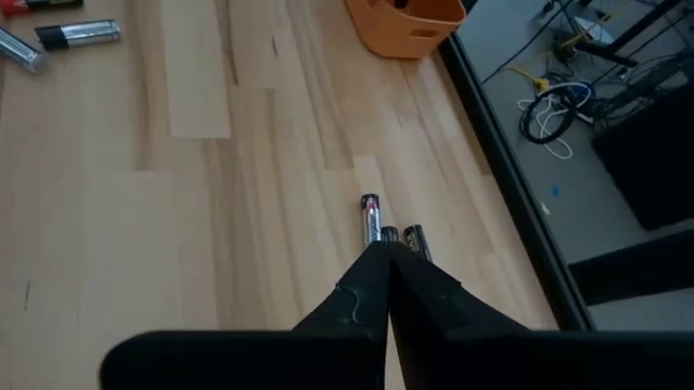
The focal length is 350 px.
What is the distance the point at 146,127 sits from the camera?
0.800 ft

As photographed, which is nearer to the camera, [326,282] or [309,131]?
[326,282]

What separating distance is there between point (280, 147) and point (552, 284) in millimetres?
267

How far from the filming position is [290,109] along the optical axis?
297mm

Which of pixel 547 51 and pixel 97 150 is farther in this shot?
pixel 547 51

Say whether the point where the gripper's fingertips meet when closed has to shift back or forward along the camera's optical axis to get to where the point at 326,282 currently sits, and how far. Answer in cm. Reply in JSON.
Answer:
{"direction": "forward", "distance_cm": 13.6}

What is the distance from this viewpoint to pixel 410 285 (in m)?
0.075

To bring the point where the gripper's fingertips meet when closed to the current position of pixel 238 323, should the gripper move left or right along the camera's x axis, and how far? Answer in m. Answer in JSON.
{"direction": "left", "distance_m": 0.078}

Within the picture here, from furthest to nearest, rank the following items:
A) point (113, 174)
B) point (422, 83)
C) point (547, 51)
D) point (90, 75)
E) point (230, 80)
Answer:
point (547, 51), point (422, 83), point (230, 80), point (90, 75), point (113, 174)

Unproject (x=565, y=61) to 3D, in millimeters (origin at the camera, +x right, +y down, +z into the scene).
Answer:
(1477, -932, 2392)

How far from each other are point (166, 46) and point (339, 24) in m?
0.175

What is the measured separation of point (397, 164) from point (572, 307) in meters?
0.196

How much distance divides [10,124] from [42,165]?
34mm

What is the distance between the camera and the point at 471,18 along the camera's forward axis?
2178 mm

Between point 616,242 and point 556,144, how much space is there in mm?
579

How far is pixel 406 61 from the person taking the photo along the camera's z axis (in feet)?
1.266

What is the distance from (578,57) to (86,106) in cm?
304.0

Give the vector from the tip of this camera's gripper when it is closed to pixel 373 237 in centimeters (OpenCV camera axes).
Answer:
(0.7, 1.2, 15.2)

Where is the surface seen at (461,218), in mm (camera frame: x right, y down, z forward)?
(100, 19, 317)

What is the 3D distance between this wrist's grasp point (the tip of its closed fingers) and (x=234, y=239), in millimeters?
152

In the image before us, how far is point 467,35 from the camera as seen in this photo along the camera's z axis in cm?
207.9

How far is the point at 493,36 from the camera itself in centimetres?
218.7

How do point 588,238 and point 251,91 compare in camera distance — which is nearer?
point 251,91

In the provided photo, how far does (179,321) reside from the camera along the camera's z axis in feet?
0.663

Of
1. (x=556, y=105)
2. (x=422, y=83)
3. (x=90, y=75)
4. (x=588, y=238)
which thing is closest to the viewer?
(x=90, y=75)

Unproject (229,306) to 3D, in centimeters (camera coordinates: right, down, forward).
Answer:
(-7.4, 6.7, 21.5)

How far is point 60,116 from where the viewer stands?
0.739 ft
